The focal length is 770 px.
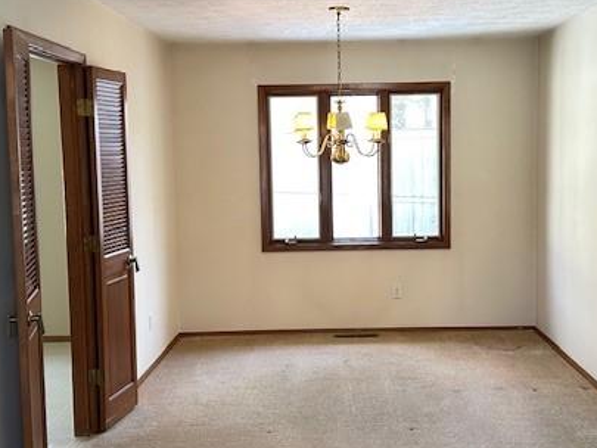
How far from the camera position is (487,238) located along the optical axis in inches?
259

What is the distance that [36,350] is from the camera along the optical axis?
11.1ft

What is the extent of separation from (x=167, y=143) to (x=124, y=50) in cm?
127

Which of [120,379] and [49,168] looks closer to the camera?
[120,379]

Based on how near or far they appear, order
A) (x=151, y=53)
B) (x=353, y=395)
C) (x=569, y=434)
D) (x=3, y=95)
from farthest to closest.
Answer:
(x=151, y=53)
(x=353, y=395)
(x=569, y=434)
(x=3, y=95)

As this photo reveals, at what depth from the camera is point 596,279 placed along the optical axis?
5.01 meters

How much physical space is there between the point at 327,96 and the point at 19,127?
148 inches

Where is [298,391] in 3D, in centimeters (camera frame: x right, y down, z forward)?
(0, 112, 517)

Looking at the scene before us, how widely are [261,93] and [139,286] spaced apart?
2045 mm

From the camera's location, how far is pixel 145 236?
5663 millimetres

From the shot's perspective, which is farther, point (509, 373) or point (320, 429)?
point (509, 373)

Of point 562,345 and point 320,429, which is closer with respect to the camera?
point 320,429

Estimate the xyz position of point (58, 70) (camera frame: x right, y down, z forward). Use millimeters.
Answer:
(-1295, -833, 4272)

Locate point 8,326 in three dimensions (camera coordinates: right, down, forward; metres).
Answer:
(-1.22, 0.43, 3.34)

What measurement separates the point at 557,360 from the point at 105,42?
3.90 m

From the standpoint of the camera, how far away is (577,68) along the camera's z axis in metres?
5.34

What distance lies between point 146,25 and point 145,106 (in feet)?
1.92

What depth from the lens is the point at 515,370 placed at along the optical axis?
548 cm

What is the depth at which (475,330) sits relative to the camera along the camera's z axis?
21.8ft

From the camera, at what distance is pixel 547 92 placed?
6121 mm

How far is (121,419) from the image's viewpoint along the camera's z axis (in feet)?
15.4

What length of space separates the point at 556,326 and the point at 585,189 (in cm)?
133

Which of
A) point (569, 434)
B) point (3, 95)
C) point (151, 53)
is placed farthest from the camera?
point (151, 53)
